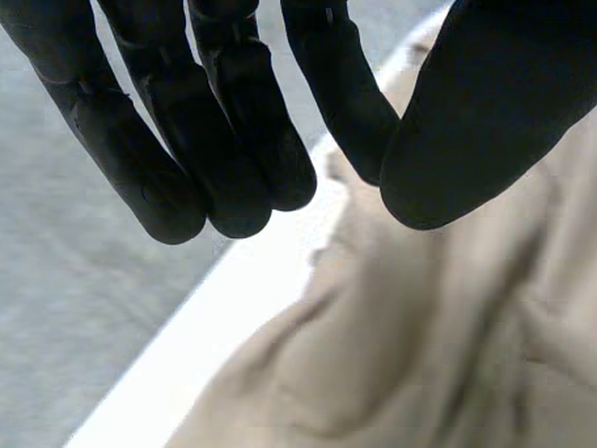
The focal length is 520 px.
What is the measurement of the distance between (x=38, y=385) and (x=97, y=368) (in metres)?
0.06

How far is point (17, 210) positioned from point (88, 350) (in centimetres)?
17.7

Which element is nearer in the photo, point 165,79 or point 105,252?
point 165,79

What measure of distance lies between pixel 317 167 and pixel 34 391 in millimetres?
429

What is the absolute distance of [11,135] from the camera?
0.56 meters

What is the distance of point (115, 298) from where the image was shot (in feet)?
1.99

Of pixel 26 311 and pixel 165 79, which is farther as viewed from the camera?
pixel 26 311

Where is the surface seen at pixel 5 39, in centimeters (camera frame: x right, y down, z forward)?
(-31.4, -19.7, 55.3)

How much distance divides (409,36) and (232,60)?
77.5 centimetres

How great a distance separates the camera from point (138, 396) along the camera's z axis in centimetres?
54.0

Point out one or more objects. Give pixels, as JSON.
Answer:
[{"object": "tan cloth", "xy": [506, 383]}]

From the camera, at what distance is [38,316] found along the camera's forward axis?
56.5 cm

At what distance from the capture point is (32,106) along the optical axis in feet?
1.85

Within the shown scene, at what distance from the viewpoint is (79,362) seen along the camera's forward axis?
0.59m

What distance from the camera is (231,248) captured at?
0.68 metres

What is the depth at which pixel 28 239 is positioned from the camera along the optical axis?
562 mm

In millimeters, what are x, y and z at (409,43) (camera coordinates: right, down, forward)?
(179, -292, 844)
